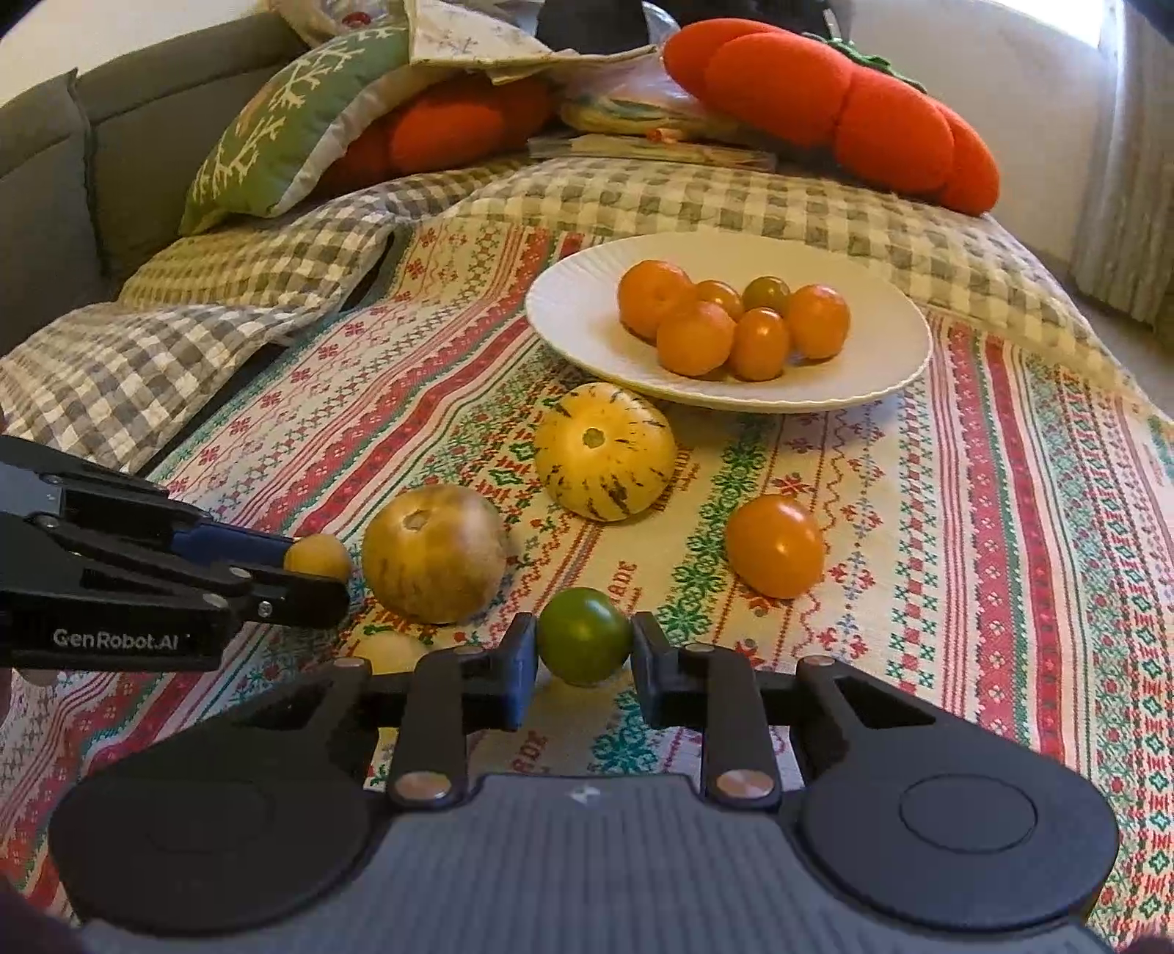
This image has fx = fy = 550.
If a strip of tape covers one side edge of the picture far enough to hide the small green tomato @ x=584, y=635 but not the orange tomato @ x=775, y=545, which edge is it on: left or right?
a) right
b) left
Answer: b)
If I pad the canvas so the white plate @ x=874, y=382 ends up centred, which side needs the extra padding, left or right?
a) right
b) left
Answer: a)
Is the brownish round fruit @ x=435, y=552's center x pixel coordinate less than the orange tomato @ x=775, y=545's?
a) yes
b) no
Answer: a)
